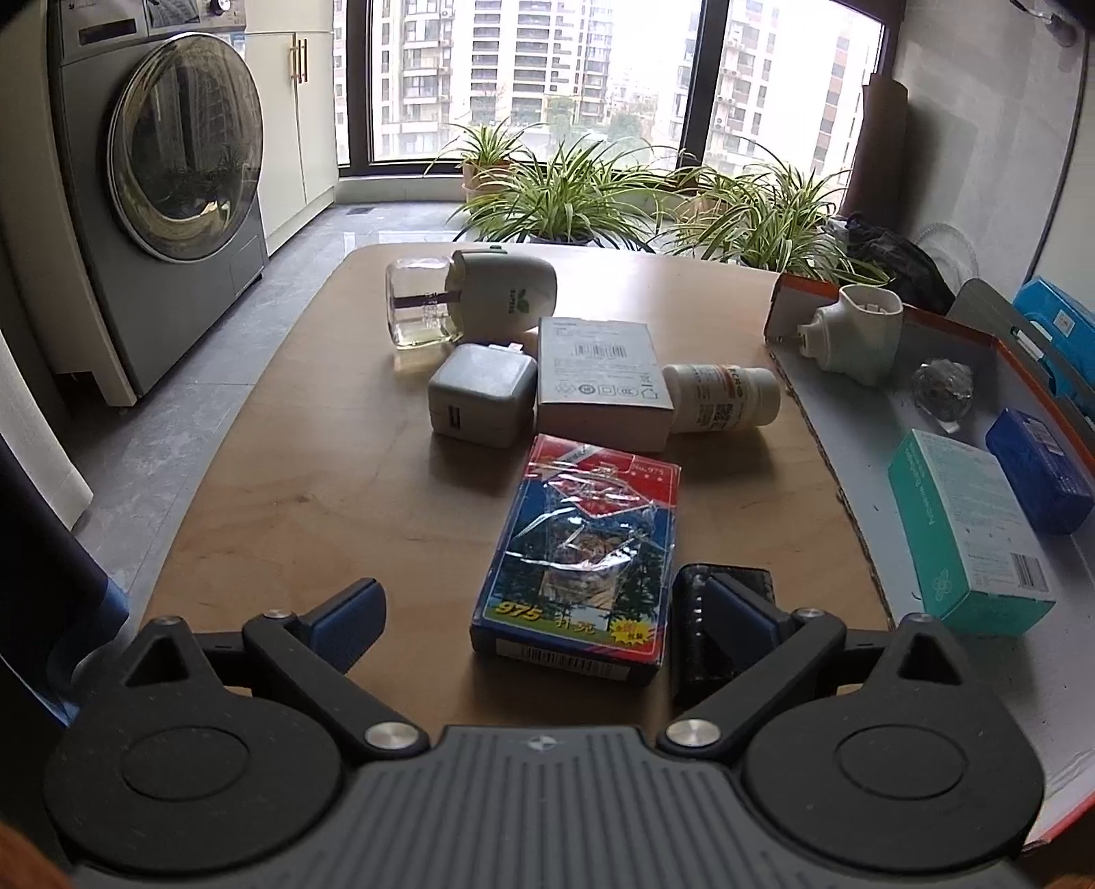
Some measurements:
How far away from the viewer does the black plug adapter sit? Answer in a sentence. From where the picture was taken, the black plug adapter is about 145mm away.
For a two-finger grasp, how wide is the playing-card pack? Answer in a sentence. The playing-card pack has a width of 57mm.
In terms of depth, which comes first from the camera: the playing-card pack or the wooden table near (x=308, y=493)? Answer in a sentence. From the camera's viewpoint, the closer of the playing-card pack and the wooden table is the playing-card pack.
